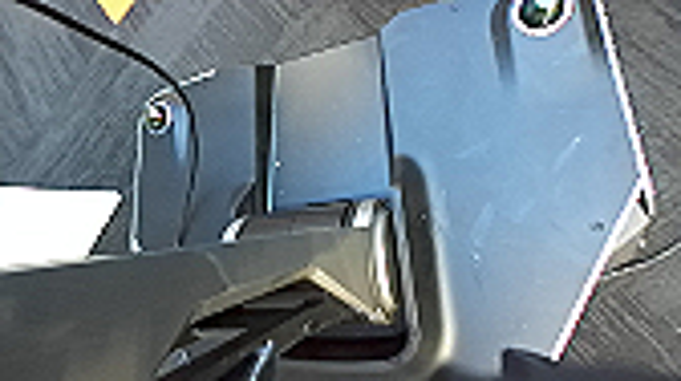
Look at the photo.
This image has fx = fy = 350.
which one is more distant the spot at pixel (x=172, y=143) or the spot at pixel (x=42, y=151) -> I'd go with the spot at pixel (x=42, y=151).
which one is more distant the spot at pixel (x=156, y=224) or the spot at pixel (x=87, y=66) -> I'd go with the spot at pixel (x=87, y=66).
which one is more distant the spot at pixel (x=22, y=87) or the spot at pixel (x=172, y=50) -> I'd go with the spot at pixel (x=22, y=87).
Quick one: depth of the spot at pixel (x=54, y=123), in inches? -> Close to 41.1 inches.
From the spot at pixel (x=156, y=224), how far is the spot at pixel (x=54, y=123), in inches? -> About 31.3 inches apart.
